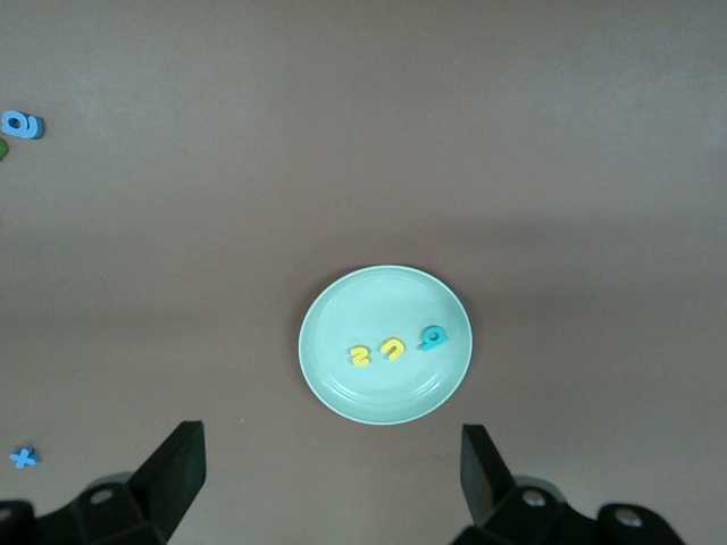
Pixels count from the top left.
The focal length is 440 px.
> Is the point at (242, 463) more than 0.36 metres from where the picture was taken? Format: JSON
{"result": true}
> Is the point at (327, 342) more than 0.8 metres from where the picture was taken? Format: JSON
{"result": false}
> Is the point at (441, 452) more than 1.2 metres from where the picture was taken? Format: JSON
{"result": false}
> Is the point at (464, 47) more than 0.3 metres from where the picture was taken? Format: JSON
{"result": true}
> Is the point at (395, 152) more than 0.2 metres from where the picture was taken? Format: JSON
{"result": true}
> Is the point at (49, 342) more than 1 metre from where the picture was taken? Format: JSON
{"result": false}
